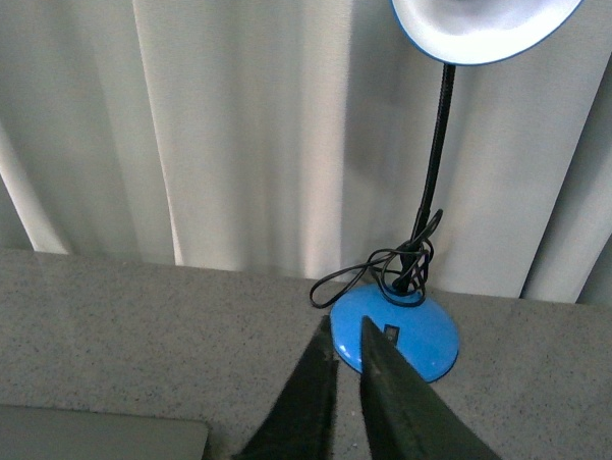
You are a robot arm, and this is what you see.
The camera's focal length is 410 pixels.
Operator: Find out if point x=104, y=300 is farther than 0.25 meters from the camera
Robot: Yes
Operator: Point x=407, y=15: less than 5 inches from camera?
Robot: No
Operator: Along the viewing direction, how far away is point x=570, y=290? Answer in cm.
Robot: 49.7
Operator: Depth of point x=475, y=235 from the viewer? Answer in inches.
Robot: 18.4
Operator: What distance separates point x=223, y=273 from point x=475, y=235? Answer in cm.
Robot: 30.9
